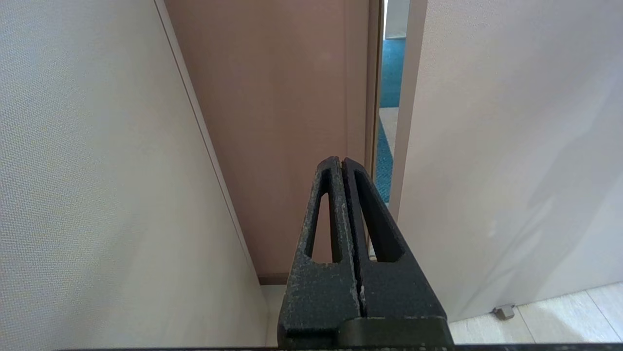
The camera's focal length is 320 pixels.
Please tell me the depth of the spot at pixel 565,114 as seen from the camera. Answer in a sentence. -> The distance between the lens and the spot at pixel 565,114 is 50.7 centimetres.
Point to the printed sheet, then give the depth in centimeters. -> I don't see any printed sheet in this image.
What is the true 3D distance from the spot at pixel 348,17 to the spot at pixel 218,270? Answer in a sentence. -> A string stretched from the spot at pixel 348,17 to the spot at pixel 218,270 would measure 48.1 centimetres.
